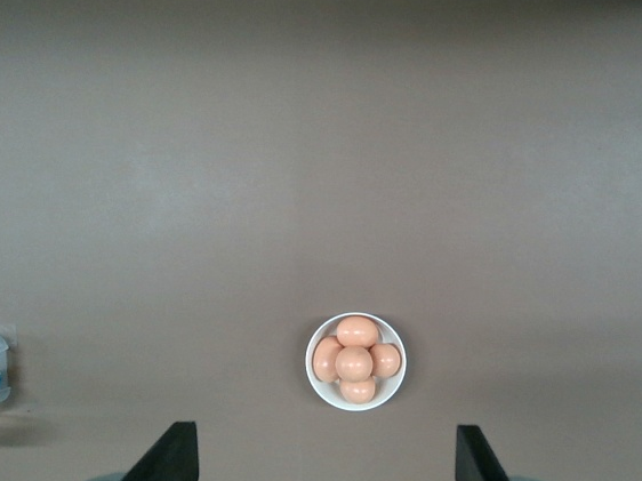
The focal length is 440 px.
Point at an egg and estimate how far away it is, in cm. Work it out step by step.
Location: (354, 362)
Edge pixels: (336, 364), (372, 364)
Size in the image = 372 - 336 = 36 px
Actual size ≈ 4.2 cm
Depth = focal length * actual size / size in the image = 440 * 4.2 / 36 = 51.3 cm
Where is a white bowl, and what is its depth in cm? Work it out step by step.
Location: (387, 385)
Edge pixels: (320, 326), (389, 395)
Size in the image = sqrt((389 - 320)^2 + (395 - 326)^2) = 98 px
Actual size ≈ 11.9 cm
Depth = focal length * actual size / size in the image = 440 * 11.9 / 98 = 53.4 cm
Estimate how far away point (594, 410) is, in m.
0.567
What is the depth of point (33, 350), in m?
0.583
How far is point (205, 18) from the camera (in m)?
0.542
